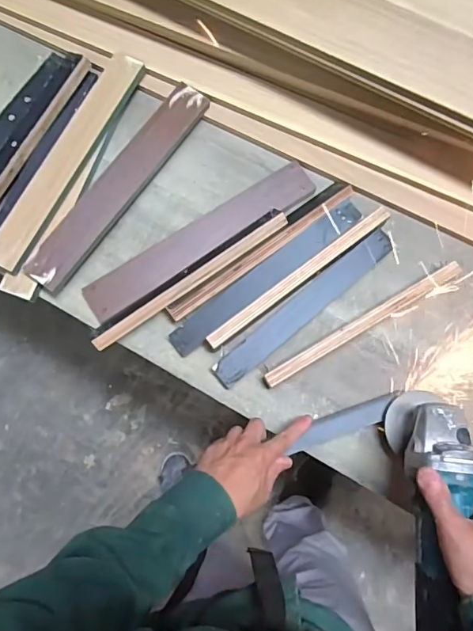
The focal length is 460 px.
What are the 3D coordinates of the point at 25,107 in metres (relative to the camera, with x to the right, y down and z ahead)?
(-0.293, -0.289, 0.637)

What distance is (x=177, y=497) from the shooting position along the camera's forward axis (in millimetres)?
472

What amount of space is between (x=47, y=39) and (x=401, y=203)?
0.56 meters

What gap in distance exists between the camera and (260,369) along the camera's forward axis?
1.967 feet

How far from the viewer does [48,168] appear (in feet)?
2.01

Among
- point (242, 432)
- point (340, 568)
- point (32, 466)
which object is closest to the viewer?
point (242, 432)

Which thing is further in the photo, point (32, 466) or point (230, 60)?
point (32, 466)

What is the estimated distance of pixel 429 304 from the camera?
62.4 centimetres

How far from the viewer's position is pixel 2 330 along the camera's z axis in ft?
4.31

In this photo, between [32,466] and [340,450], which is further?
[32,466]

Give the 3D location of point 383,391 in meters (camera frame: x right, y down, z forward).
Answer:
(0.185, 0.096, 0.589)

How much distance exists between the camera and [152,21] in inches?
25.53

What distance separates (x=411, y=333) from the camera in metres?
0.61

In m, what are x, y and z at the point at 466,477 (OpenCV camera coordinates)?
(0.228, 0.160, 0.464)

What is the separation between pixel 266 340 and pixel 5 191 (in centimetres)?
40.3

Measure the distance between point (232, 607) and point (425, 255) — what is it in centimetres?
48.4

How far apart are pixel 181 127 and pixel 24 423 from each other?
3.266ft

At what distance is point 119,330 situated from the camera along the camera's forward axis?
58.1 centimetres

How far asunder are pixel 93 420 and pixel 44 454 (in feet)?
0.51

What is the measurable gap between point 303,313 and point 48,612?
418 millimetres

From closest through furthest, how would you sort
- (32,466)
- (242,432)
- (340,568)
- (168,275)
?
(242,432) → (168,275) → (340,568) → (32,466)

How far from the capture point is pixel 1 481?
4.112 ft

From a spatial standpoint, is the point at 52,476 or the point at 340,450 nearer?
the point at 340,450
